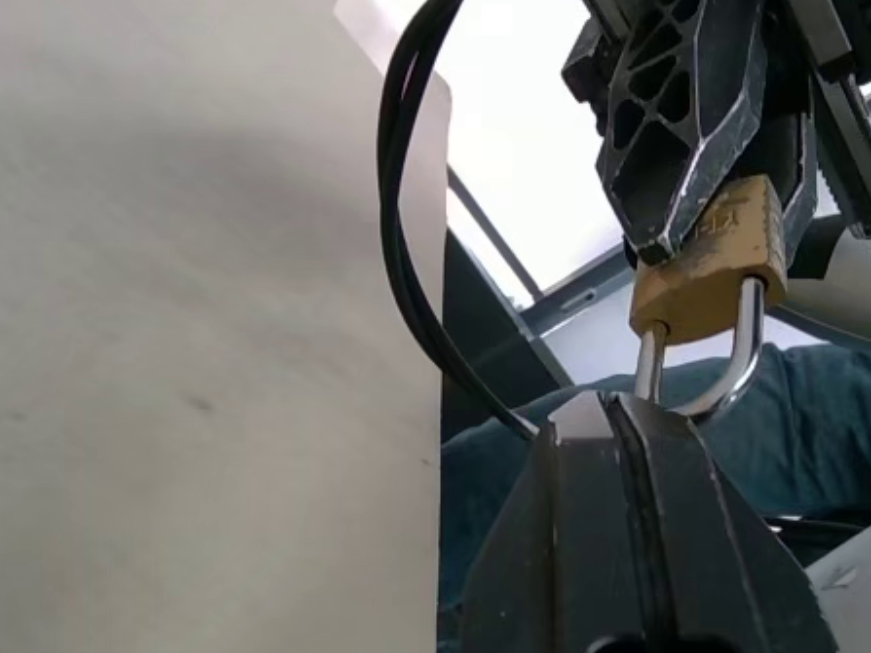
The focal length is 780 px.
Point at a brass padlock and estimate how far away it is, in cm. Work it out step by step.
Location: (688, 295)
Opposite edges: (632, 306), (779, 229)
Size in pixels = sqrt((779 - 632)**2 + (306 - 229)**2) = 166 px
True size ~ 2.5 cm
Depth = focal length * true size / size in pixels = 780 * 2.5 / 166 = 11.7 cm
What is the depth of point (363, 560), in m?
0.260
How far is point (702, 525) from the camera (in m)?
0.069
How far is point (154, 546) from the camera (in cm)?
19.2
